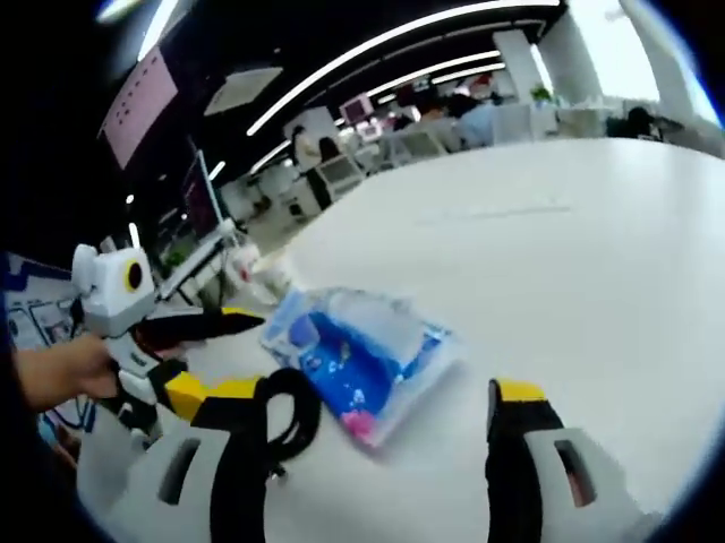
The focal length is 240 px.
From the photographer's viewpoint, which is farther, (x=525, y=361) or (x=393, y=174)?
(x=393, y=174)

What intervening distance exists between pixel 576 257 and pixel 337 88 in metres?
6.085

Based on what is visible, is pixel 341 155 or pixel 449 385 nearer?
pixel 449 385

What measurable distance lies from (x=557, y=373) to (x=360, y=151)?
3550 mm

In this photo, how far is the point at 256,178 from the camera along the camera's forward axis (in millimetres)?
4612

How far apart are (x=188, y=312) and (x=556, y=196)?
550 mm

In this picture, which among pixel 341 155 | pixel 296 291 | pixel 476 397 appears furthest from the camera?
pixel 341 155

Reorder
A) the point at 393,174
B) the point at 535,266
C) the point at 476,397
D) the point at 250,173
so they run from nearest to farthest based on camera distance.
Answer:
the point at 476,397 → the point at 535,266 → the point at 393,174 → the point at 250,173

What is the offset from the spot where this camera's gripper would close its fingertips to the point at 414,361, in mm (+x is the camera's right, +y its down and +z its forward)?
(16, 3, 27)

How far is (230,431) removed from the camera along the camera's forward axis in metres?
0.054

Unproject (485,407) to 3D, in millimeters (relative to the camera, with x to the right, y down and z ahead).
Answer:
(82, 96, 143)

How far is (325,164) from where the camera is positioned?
246.5 cm

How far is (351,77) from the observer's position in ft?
13.748

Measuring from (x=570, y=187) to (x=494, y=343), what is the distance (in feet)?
1.218

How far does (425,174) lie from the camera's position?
2.364 feet

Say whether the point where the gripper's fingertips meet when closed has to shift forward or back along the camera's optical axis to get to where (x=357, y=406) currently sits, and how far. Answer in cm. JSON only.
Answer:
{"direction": "forward", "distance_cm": 3.2}

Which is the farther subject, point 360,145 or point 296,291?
point 360,145

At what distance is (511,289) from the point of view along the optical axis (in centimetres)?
22.1

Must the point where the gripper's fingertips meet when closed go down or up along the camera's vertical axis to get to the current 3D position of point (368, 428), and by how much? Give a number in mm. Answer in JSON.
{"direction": "down", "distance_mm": 51}

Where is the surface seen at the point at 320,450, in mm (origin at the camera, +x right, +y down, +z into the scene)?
(-46, 150, 163)

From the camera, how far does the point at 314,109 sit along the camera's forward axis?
434.5cm

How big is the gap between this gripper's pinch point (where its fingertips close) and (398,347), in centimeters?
3.6

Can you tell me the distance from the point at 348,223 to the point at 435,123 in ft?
5.354

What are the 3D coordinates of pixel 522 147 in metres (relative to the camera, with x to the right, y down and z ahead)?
(0.501, -0.432, 0.608)

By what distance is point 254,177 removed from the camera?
4.602 meters

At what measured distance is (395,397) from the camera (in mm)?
149

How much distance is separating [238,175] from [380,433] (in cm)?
604.7
